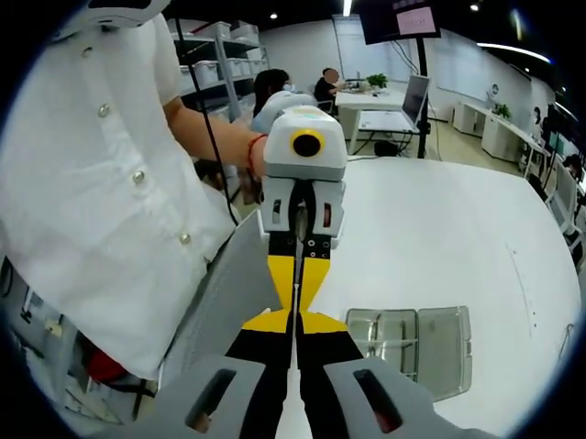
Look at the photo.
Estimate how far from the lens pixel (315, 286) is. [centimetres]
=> around 13.6 cm
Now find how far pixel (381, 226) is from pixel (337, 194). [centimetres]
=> around 30.7 cm
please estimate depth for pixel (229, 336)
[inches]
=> around 9.6 in
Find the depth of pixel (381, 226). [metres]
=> around 0.431 m
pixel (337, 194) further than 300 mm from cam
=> no
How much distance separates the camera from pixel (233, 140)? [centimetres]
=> around 26.5 cm
